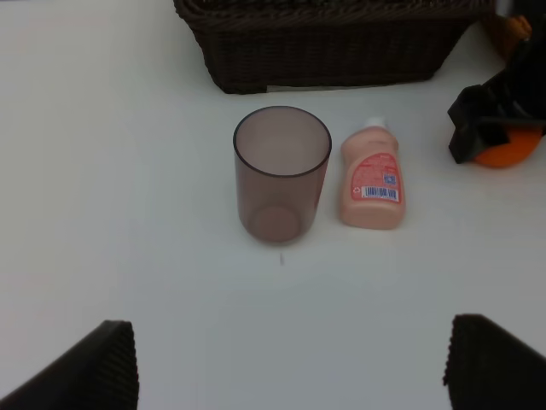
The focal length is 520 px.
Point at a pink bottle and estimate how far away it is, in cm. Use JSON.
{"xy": [372, 191], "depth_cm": 42.1}
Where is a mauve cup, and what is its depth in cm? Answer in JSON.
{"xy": [281, 143], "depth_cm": 37.5}
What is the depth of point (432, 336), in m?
0.379
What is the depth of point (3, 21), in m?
0.573
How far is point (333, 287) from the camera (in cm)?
40.1
